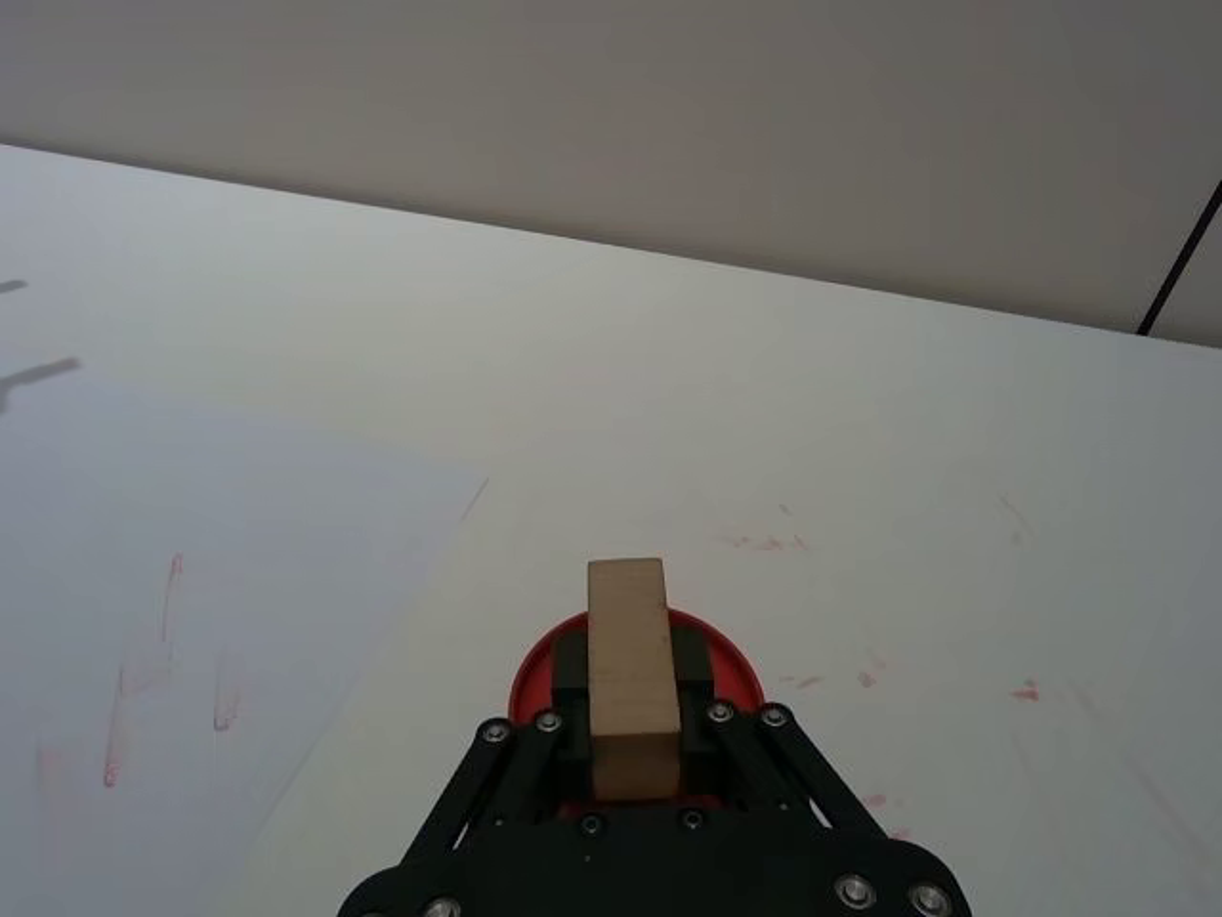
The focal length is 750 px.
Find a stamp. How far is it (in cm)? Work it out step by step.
Position in the image: (627, 608)
Edge pixels: (589, 682), (677, 678)
Apparent span = sqrt((677 - 589)^2 + (682 - 678)^2) = 88 px
Physical span: about 1.7 cm
Depth = focal length * physical span / apparent span = 750 * 1.7 / 88 = 14.5 cm
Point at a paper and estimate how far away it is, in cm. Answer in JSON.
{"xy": [230, 553], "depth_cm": 24.5}
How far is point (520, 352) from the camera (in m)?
0.32
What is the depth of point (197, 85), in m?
0.43
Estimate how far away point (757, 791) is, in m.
0.12
